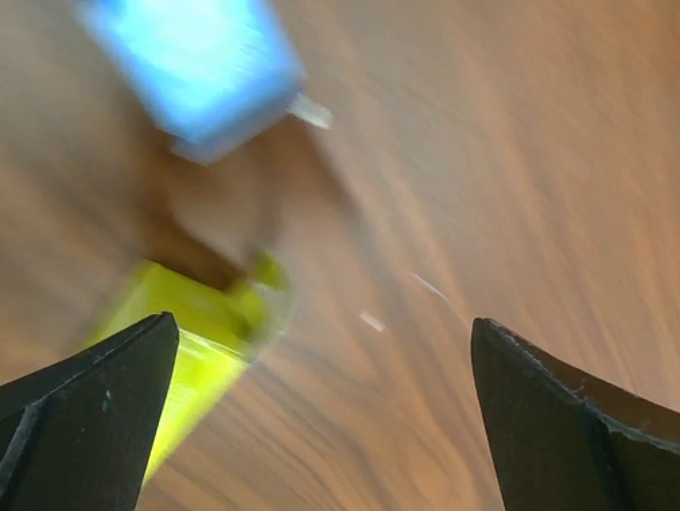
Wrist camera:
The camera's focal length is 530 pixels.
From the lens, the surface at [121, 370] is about 113 millimetres away.
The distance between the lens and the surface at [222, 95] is 140 millimetres.
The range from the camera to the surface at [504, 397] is 116 millimetres.
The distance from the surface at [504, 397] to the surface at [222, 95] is 104 millimetres.
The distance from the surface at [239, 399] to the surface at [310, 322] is 45 millimetres.
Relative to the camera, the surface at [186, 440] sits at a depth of 221 millimetres.
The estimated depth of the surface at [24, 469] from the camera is 80 millimetres.
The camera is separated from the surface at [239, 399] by 218 millimetres.
